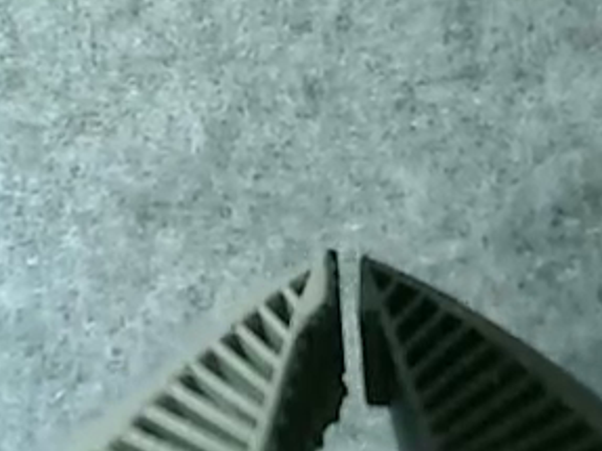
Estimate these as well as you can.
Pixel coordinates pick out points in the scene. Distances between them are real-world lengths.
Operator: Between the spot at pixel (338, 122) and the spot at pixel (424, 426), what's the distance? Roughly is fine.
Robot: About 87 millimetres apart.
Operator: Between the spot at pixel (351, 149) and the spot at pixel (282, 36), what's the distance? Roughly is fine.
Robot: About 28 millimetres apart.
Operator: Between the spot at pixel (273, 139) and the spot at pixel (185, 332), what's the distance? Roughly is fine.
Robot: About 39 millimetres apart.
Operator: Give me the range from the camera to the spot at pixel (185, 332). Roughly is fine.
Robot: Approximately 183 millimetres.
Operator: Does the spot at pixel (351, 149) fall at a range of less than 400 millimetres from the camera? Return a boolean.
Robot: true
